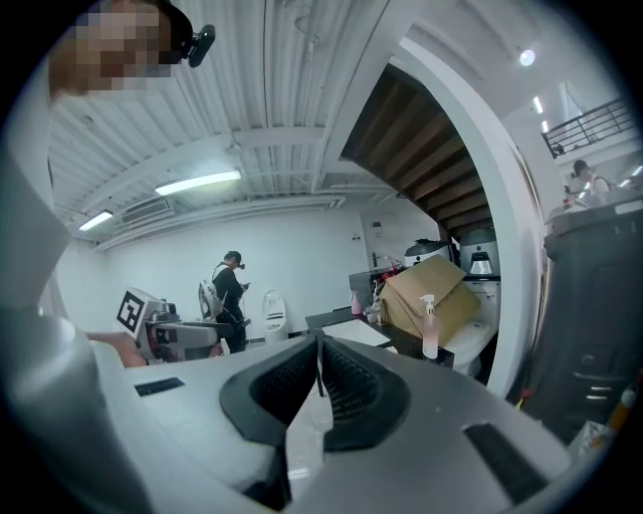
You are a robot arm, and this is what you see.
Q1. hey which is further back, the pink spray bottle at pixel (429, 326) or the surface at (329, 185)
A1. It's the surface at (329, 185).

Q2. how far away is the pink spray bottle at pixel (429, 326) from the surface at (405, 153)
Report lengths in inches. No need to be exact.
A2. Just about 75 inches.

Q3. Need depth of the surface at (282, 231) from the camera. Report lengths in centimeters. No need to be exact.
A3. Its depth is about 285 centimeters.

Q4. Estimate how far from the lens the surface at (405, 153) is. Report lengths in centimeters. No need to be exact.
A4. Estimated at 146 centimeters.

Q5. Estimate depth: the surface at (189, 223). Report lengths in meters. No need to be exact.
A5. Estimated at 2.35 meters.

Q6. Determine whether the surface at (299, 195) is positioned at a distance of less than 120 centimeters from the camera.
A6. No.

